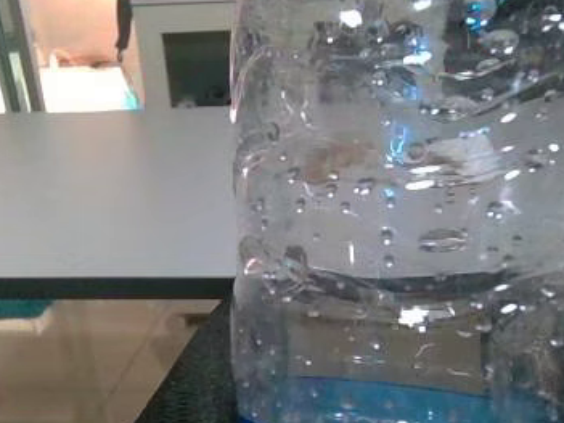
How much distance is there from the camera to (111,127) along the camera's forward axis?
3.124 ft

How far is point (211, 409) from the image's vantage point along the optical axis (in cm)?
6.8

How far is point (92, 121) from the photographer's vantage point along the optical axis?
3.207ft

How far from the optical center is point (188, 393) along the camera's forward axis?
7.1cm

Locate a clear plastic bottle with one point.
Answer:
[437,245]
